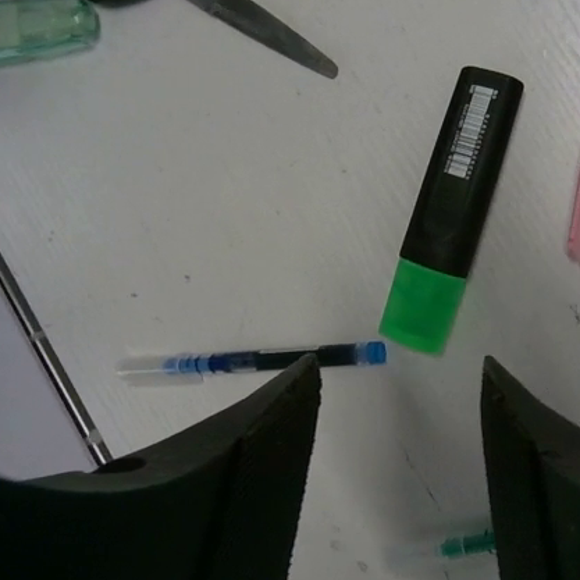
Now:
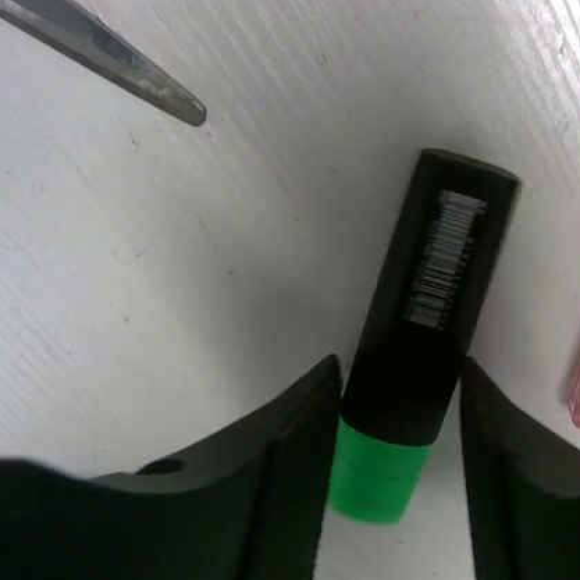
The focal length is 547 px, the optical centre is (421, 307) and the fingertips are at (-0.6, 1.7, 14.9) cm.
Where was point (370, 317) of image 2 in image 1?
[424, 181]
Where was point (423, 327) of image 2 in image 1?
[456, 177]
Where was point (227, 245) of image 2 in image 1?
[342, 153]
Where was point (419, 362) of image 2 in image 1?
[456, 203]
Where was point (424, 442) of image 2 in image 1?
[461, 274]
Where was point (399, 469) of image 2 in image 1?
[440, 294]
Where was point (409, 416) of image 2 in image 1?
[446, 246]
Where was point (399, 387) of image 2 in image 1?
[443, 223]
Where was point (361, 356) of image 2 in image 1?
[416, 209]
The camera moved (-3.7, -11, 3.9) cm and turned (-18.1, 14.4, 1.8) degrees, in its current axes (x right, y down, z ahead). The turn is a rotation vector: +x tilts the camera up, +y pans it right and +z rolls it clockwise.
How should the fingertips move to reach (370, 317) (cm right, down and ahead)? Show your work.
Same point in image 1: (424, 181)
Lens distortion: small
Corrected for the turn = (424, 181) rotated by (18.1, -14.4, -1.8) degrees = (265, -30)
Disparity in y = -30 - 317 = -347 px
Pixels from centre = -30 - 307 = -337 px
Depth = (focal length · move down - pixels from centre · move ahead) / disparity = (547 · (-11) - (-337) · 3.9) / (-347) = (-6017 - (-1314.3)) / (-347) = -4702.7 / (-347) = 13.6 cm
Right of the camera = (x - centre x) · depth / focal length = (370 - 421) · 13.6 / 547 = -1.3 cm
Down from the camera = (y - centre y) · depth / focal length = (317 - 307) · 13.6 / 547 = 0.2 cm
Offset = (right, down, depth) - fingertips = (-1.3, 0.2, 13.6) - (-0.6, 1.7, 14.9) = (-0.7, -1.5, -1.3) cm
Would the fingertips close on that exact spot? no
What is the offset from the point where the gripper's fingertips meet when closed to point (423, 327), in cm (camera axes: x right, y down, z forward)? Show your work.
Same point in image 1: (456, 177)
Lens distortion: small
Corrected for the turn = (456, 177) rotated by (18.1, -14.4, -1.8) degrees = (303, -32)
Disparity in y = -32 - 327 = -359 px
Pixels from centre = -32 - 307 = -339 px
Depth = (focal length · move down - pixels from centre · move ahead) / disparity = (547 · (-11) - (-339) · 3.9) / (-359) = (-6017 - (-1322.1)) / (-359) = -4694.9 / (-359) = 13.1 cm
Right of the camera = (x - centre x) · depth / focal length = (423 - 421) · 13.1 / 547 = 0.0 cm
Down from the camera = (y - centre y) · depth / focal length = (327 - 307) · 13.1 / 547 = 0.5 cm
Offset = (right, down, depth) - fingertips = (0.0, 0.5, 13.1) - (-0.6, 1.7, 14.9) = (0.6, -1.2, -1.8) cm
Would the fingertips close on that exact spot? no
